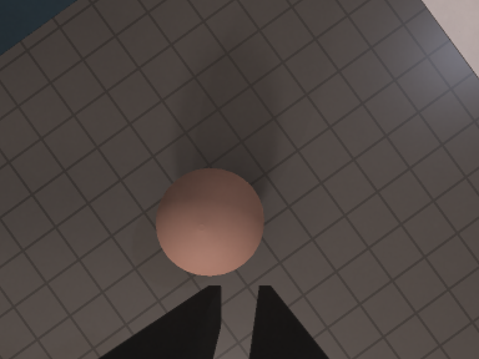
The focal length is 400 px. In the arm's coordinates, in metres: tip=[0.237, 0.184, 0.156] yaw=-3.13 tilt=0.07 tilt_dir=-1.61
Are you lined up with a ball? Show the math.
Ball: at (210, 222)
Going straight down, the gripper lands at: (255, 243)
Gap right in the picture ≈ -0.026 m
Gap up in the picture ≈ 0.015 m
Picture right, in the arm's axes = (cos(yaw), sin(yaw)) = (cos(-3.13), sin(-3.13)) = (-1.000, -0.012)
Picture up, in the arm's axes = (-sin(yaw), cos(yaw)) = (0.012, -1.000)
Move = gap right × picture right + gap up × picture up = -0.026 × (-1.000, -0.012) + 0.015 × (0.012, -1.000) = (0.026, -0.015) m
Target = tip + move = (0.237, 0.184) + (0.026, -0.015) = (0.263, 0.169) m
Length of the move = √(0.026² + (-0.015)²) = 0.030 m
Lined up (within 0.02 m)? 0.030 ≥ 0.02, so no
